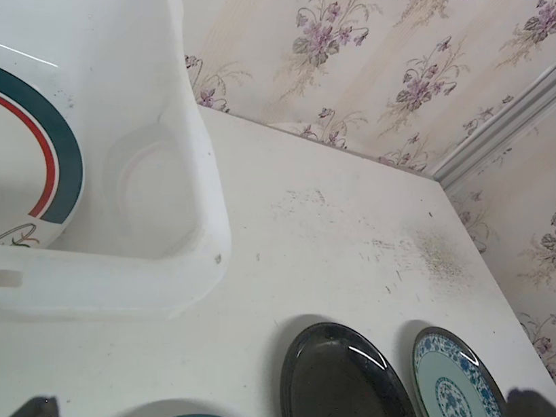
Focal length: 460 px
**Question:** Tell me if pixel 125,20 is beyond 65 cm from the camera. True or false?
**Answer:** False.

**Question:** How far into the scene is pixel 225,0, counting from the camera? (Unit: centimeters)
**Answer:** Approx. 48.4 cm.

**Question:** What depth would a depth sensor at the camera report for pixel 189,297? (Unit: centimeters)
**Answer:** Approx. 19.4 cm.

